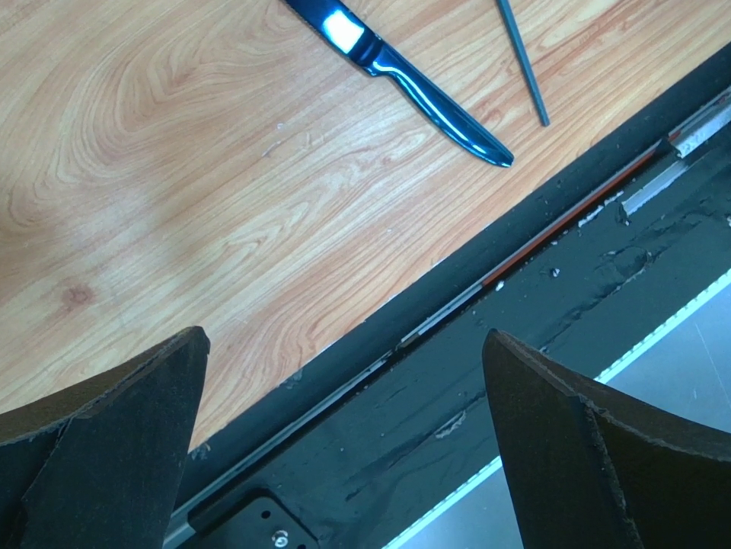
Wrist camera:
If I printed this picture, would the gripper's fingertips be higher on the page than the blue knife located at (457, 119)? No.
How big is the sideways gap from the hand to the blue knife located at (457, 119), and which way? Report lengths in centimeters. 6.4 centimeters to the right to line up with the blue knife located at (457, 119).
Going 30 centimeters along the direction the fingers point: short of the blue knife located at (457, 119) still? No
